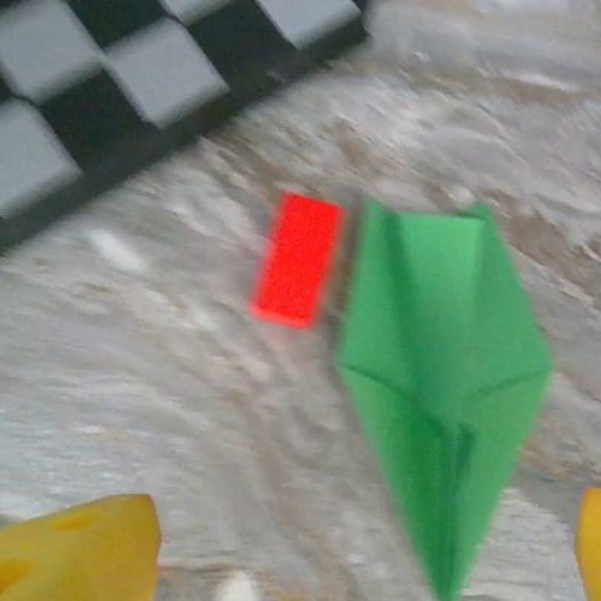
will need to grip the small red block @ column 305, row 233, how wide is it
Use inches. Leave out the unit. 1
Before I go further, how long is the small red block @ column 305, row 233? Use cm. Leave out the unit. 6
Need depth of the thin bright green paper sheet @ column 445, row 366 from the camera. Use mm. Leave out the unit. 275
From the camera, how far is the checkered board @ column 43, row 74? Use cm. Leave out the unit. 26
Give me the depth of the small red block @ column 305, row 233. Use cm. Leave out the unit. 28
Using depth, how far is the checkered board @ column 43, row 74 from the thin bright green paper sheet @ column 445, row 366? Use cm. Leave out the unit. 23
